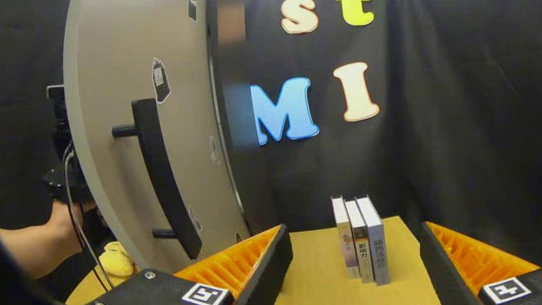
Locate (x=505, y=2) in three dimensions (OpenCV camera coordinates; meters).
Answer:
(0.643, -0.474, 0.407)

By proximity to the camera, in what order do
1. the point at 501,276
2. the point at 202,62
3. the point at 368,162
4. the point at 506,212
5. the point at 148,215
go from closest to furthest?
the point at 501,276 → the point at 148,215 → the point at 202,62 → the point at 506,212 → the point at 368,162

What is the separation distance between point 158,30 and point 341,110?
2.933ft

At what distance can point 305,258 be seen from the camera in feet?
2.447

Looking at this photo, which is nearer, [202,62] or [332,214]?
[202,62]

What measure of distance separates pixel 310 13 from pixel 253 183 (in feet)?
3.154

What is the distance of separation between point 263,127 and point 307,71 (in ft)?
1.064

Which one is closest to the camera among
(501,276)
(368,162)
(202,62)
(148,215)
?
(501,276)

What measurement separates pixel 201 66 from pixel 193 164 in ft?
0.609

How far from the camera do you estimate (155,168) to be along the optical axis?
0.174 m

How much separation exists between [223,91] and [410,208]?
950 mm

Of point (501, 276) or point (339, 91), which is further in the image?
point (339, 91)

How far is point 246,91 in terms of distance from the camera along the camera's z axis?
0.707 metres

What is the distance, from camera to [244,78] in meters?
0.685

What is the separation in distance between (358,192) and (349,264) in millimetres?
485

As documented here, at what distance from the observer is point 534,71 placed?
39.7cm

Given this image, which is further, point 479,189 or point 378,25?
point 378,25

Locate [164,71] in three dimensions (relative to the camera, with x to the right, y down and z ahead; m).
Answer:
(-0.124, -0.091, 0.265)

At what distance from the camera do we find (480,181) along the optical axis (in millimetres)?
685

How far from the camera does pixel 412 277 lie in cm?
54.9

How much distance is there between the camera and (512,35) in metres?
0.432

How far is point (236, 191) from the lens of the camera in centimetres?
51.6

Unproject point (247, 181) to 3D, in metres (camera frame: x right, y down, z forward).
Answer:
(-0.052, 0.072, 0.574)
